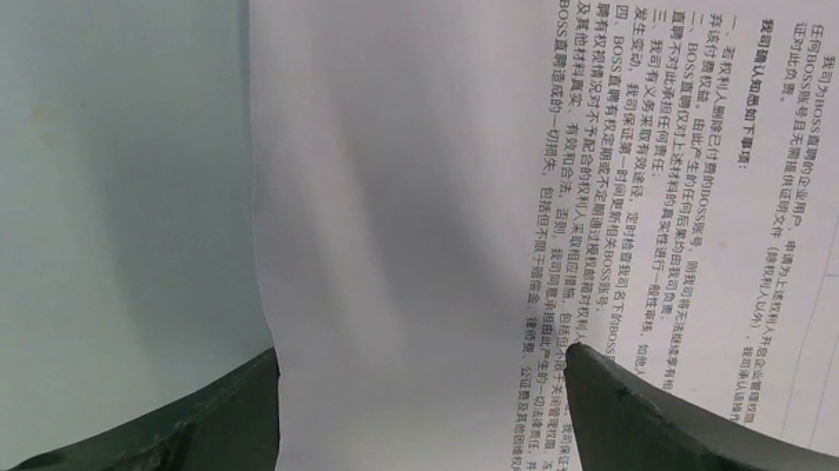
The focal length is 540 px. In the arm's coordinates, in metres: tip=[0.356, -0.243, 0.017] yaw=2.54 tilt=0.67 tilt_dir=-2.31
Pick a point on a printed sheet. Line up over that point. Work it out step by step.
Printed sheet: pixel (429, 167)
Spot straight below the gripper: (426, 361)
Error right in the image ≈ 0.000 m
Error up in the image ≈ 0.052 m
Image right, in the arm's axes = (cos(yaw), sin(yaw)) = (cos(2.54), sin(2.54)) = (-0.824, 0.566)
Image up, in the arm's axes = (-sin(yaw), cos(yaw)) = (-0.566, -0.824)
Move = error right × image right + error up × image up = 0.000 × (-0.824, 0.566) + 0.052 × (-0.566, -0.824) = (-0.029, -0.043) m
Goal = tip + move = (0.356, -0.243) + (-0.029, -0.043) = (0.327, -0.286) m
Distance to move = √((-0.029)² + (-0.043)²) = 0.052 m
Lined up already (within 0.02 m)? 0.052 ≥ 0.02, so no
